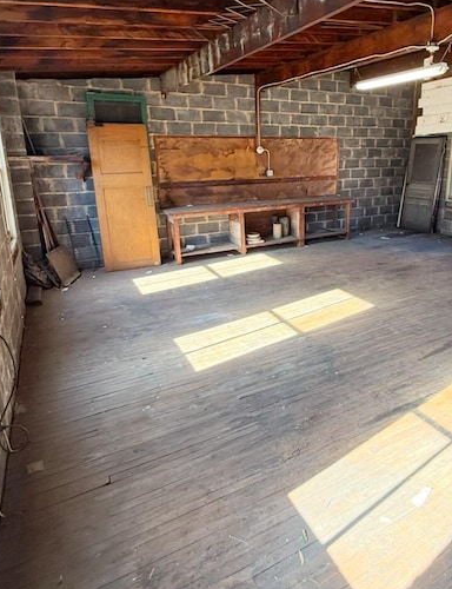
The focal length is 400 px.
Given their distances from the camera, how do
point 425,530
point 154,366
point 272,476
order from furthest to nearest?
point 154,366, point 272,476, point 425,530

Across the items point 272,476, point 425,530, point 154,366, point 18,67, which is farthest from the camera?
point 18,67

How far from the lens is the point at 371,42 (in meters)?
3.60

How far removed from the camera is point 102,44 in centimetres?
375

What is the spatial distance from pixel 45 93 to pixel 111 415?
4.35m

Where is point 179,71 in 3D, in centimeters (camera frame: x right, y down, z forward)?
(-54, -276, 477)

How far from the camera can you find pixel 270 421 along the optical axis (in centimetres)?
262

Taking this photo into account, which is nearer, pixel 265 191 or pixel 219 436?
pixel 219 436

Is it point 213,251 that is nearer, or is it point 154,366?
point 154,366

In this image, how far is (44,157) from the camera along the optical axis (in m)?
5.22

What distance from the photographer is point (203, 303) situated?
14.9 ft

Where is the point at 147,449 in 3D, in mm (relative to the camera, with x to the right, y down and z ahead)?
(-420, 866, 2512)

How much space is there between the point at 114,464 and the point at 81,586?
65cm

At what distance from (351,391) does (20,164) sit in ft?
15.4

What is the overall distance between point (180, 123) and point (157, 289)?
2563 mm

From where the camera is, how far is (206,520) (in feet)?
6.65

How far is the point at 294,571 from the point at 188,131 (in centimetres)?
556

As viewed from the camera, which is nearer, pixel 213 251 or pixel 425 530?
pixel 425 530

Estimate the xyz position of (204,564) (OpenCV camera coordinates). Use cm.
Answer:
(-7, 110, 183)

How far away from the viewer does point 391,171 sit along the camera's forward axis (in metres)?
7.49

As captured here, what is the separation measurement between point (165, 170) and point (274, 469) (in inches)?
190

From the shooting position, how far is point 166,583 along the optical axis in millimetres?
1783

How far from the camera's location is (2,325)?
3.06 meters
